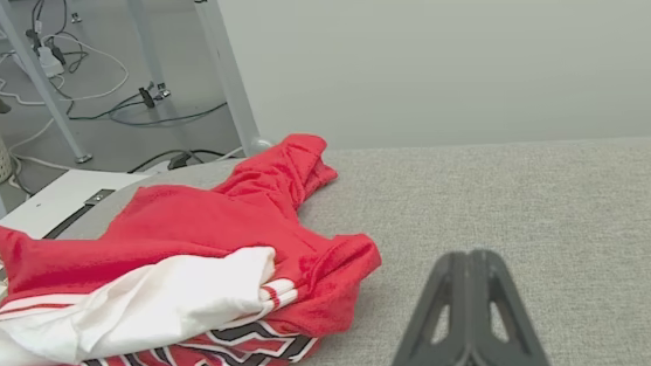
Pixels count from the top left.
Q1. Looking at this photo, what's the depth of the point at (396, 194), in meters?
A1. 0.403 meters

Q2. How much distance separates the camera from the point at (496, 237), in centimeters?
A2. 33.4 centimeters

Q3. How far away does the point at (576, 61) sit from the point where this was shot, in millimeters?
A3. 611 millimeters

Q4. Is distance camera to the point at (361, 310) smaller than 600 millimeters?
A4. yes

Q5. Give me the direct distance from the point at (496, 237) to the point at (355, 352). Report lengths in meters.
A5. 0.114 meters

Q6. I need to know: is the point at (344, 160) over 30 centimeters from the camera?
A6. yes

